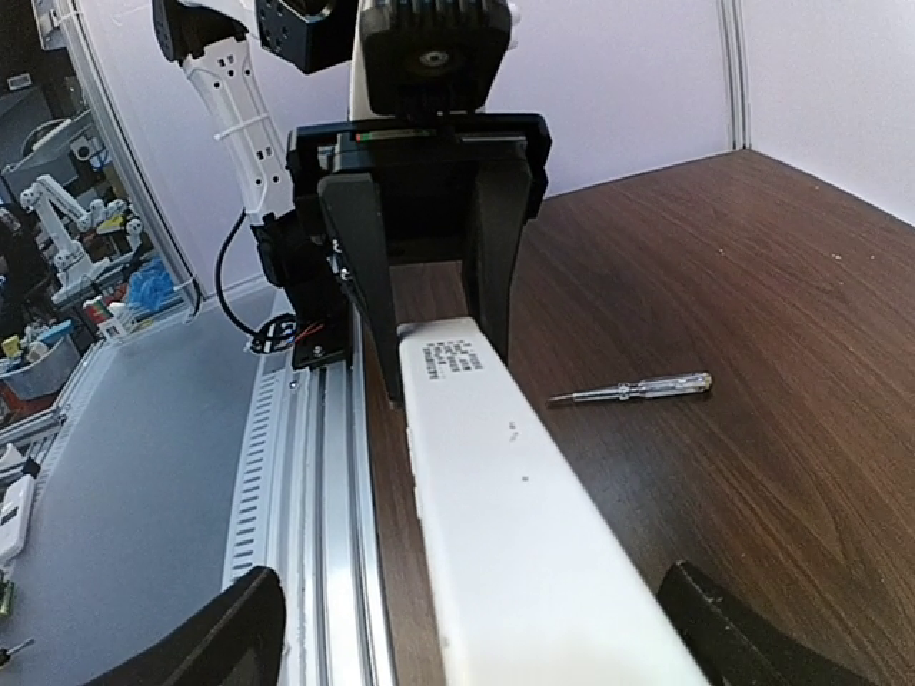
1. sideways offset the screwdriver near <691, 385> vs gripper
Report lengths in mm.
170 mm right
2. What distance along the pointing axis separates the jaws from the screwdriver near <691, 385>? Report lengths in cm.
Around 23.8 cm
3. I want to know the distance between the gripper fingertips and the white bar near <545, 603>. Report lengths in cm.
Around 4.5 cm
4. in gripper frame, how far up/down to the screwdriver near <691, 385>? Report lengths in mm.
82 mm down
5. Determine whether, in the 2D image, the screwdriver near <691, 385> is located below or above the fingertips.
Above
